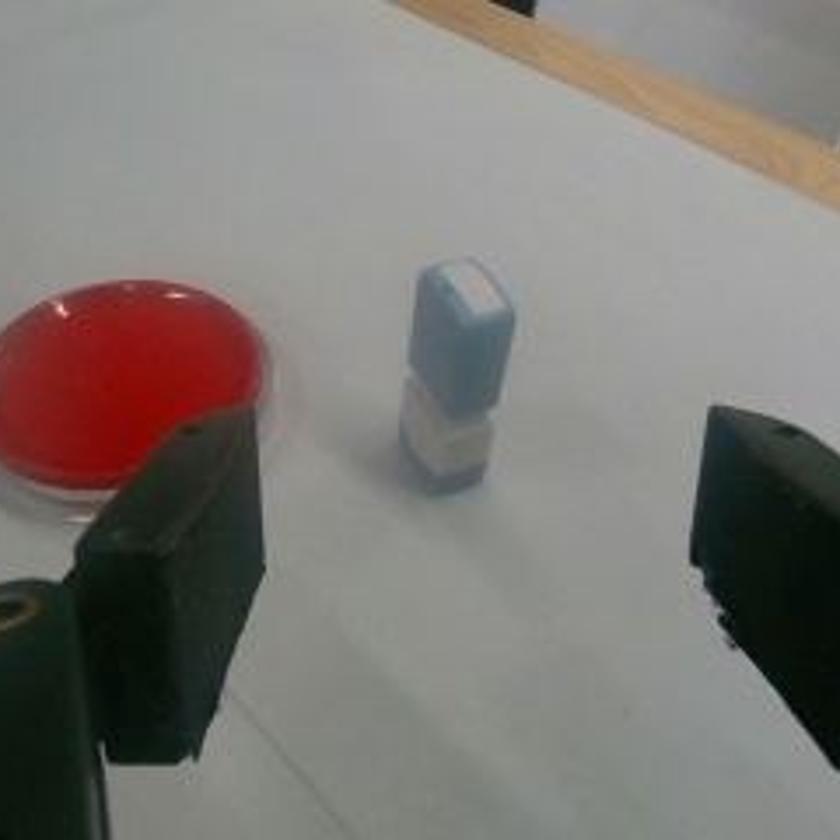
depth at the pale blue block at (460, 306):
6.4 inches.
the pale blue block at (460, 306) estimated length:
1.4 inches.
